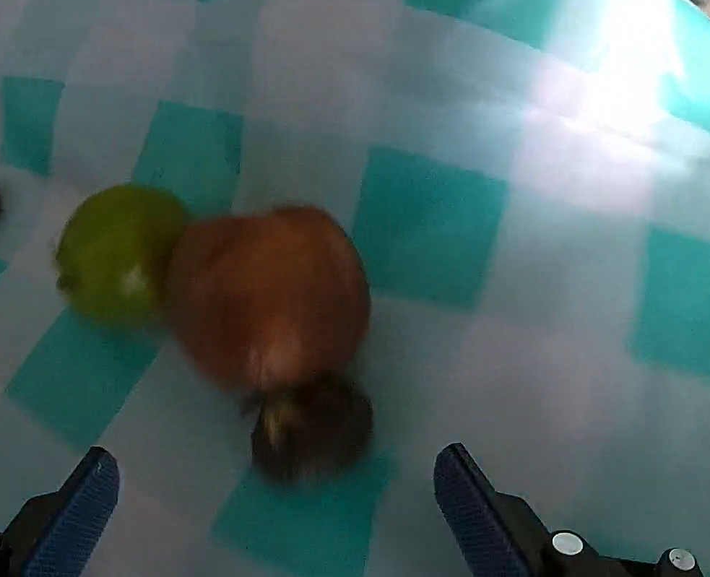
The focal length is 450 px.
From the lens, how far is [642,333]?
12.3 centimetres

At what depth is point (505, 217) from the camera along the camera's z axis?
0.523ft

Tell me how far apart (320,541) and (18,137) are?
26.6 centimetres

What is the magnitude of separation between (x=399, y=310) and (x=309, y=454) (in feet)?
0.20

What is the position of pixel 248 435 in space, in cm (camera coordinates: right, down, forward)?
(-3.8, 5.4, 15.3)

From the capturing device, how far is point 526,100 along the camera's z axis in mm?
149

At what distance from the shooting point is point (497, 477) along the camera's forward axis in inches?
4.63

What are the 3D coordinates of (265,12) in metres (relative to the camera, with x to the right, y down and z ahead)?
(-0.032, -0.117, 0.158)

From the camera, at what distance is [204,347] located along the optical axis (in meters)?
0.12

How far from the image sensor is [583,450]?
110 millimetres

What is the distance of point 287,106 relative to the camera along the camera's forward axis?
16.7cm

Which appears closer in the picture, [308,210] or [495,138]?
[308,210]

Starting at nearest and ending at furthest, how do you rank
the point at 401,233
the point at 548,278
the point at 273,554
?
1. the point at 273,554
2. the point at 548,278
3. the point at 401,233

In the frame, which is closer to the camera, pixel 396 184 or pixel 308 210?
pixel 308 210

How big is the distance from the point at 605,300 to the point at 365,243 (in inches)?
3.62

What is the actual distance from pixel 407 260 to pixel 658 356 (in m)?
0.10

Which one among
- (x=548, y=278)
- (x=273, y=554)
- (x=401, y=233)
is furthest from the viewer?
(x=401, y=233)

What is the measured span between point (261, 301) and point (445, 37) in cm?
12.0

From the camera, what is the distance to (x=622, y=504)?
0.09 metres

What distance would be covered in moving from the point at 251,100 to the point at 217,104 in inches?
0.71

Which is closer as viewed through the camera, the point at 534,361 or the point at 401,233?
the point at 534,361

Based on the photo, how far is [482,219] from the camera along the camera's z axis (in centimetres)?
16.1

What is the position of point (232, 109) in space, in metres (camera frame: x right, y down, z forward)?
(-0.050, -0.078, 0.174)
